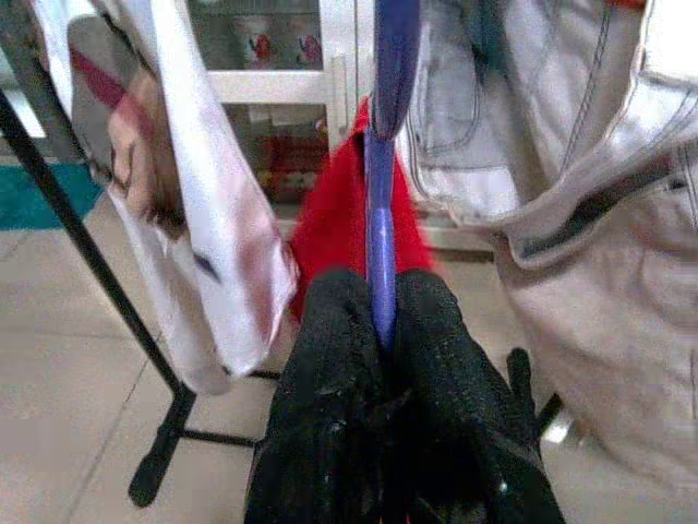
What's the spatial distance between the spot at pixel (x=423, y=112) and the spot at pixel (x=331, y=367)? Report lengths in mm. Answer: Approximately 363 millimetres.
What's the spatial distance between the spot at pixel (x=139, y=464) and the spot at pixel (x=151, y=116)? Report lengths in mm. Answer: Approximately 699 millimetres.
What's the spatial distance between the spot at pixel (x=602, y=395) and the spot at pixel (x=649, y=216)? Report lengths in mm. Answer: Approximately 193 millimetres.
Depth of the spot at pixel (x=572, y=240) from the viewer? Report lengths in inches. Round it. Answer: 13 inches, roughly.
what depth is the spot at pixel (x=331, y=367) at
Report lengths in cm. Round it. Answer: 6 centimetres, roughly.
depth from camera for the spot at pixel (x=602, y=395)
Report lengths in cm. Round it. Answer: About 40 centimetres from the camera.
